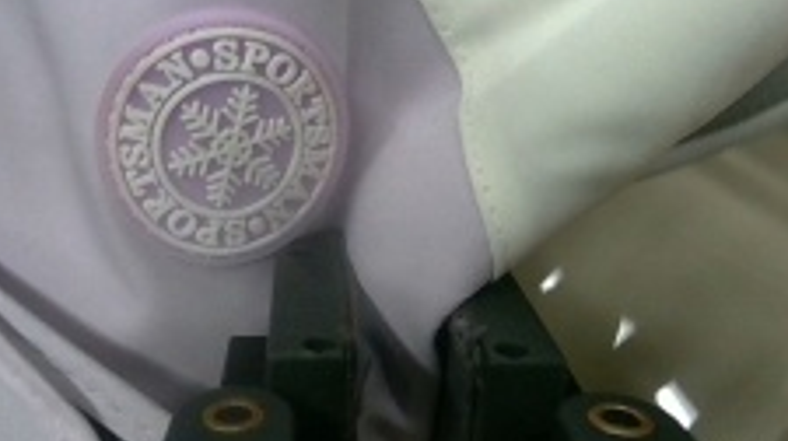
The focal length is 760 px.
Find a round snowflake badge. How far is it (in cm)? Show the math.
Position in the image: (222, 141)
Endpoints: (106, 141), (341, 141)
Apparent span = 341 − 106 = 235 px
True span ≈ 2.7 cm
Distance from the camera = focal length × true span / apparent span = 760 × 2.7 / 235 = 8.7 cm
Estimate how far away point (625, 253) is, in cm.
20.4
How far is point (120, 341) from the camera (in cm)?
9.2
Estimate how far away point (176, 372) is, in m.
0.093
